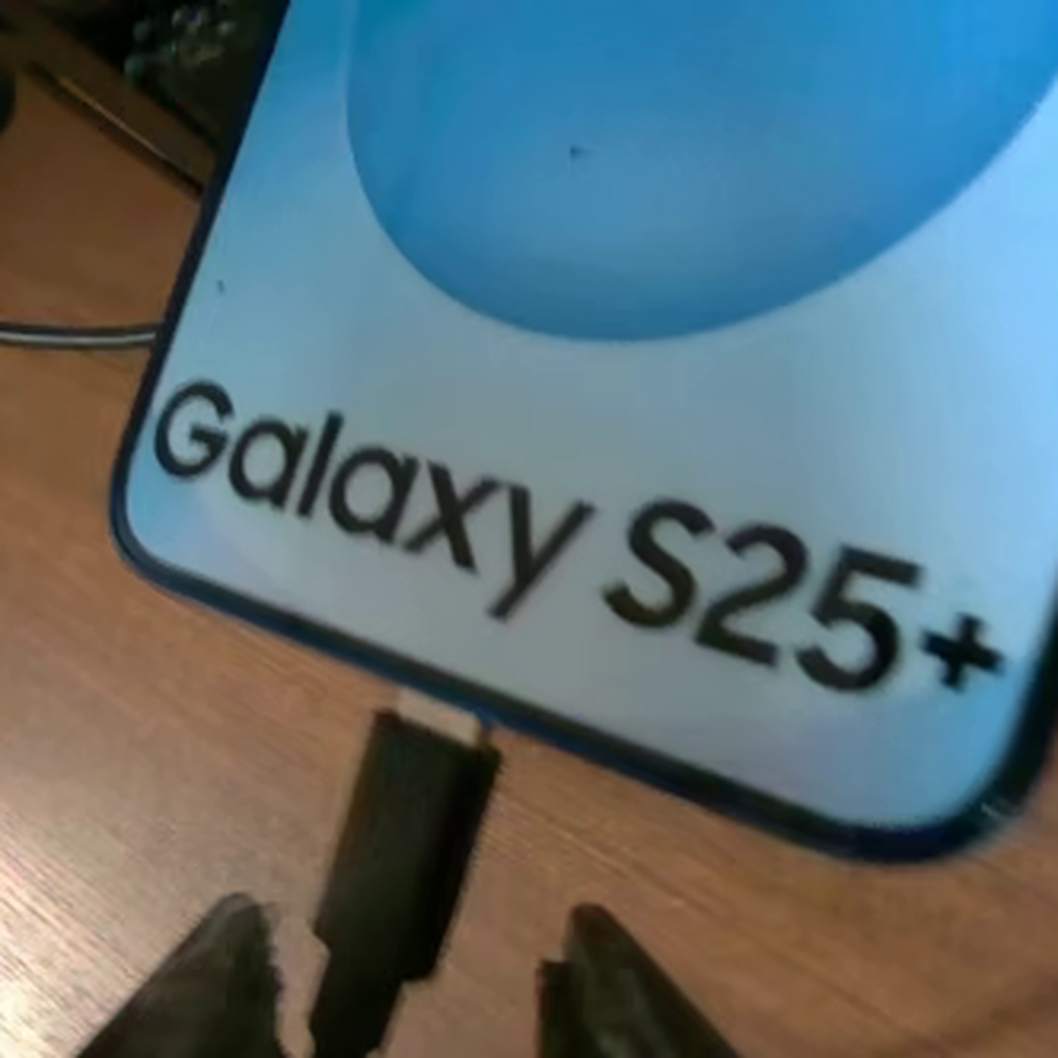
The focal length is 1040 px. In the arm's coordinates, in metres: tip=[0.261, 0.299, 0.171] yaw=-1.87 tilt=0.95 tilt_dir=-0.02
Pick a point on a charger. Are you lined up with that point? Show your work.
Charger: pixel (409, 839)
Spot straight below the gripper: (419, 950)
Error right in the image ≈ 0.008 m
Error up in the image ≈ 0.005 m
Image right, in the arm's axes = (cos(yaw), sin(yaw)) = (cos(-1.87), sin(-1.87)) = (-0.295, -0.956)
Image up, in the arm's axes = (-sin(yaw), cos(yaw)) = (0.956, -0.295)
Move = error right × image right + error up × image up = 0.008 × (-0.295, -0.956) + 0.005 × (0.956, -0.295) = (0.002, -0.009) m
New position = tip + move = (0.261, 0.299) + (0.002, -0.009) = (0.263, 0.290) m
Distance to move = √(0.002² + (-0.009)²) = 0.009 m
Lined up (within 0.02 m)? 0.009 < 0.02, so yes
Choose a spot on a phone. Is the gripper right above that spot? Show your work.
Phone: pixel (686, 380)
Spot straight below the gripper: (419, 950)
Error right in the image ≈ 0.033 m
Error up in the image ≈ 0.031 m
Image right, in the arm's axes = (cos(yaw), sin(yaw)) = (cos(-1.87), sin(-1.87)) = (-0.295, -0.956)
Image up, in the arm's axes = (-sin(yaw), cos(yaw)) = (0.956, -0.295)
Move = error right × image right + error up × image up = 0.033 × (-0.295, -0.956) + 0.031 × (0.956, -0.295) = (0.020, -0.041) m
New position = tip + move = (0.261, 0.299) + (0.020, -0.041) = (0.281, 0.258) m
Distance to move = √(0.020² + (-0.041)²) = 0.046 m
Lined up (within 0.02 m)? 0.046 ≥ 0.02, so no
